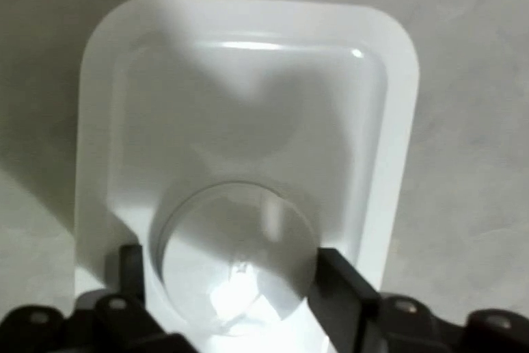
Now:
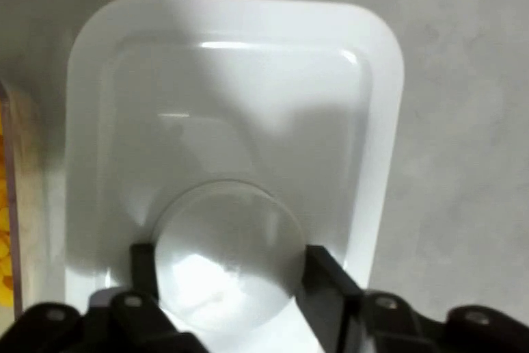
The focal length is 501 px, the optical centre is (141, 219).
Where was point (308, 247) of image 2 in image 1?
moved
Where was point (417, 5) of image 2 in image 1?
out of view
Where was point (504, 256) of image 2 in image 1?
out of view
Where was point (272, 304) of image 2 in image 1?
moved
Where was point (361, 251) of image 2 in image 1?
moved
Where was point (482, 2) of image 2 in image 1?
out of view
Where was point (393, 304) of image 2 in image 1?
on the gripper
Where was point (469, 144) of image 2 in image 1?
out of view
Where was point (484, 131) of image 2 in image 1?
out of view
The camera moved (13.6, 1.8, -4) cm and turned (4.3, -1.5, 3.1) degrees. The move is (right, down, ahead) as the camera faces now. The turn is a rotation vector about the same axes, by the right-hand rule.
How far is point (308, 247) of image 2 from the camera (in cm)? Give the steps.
Match in image 1: it moved, so can't triangulate
Depth: about 16.3 cm
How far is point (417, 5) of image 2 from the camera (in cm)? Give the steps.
Match in image 1: out of view, so can't triangulate
Depth: about 36.1 cm
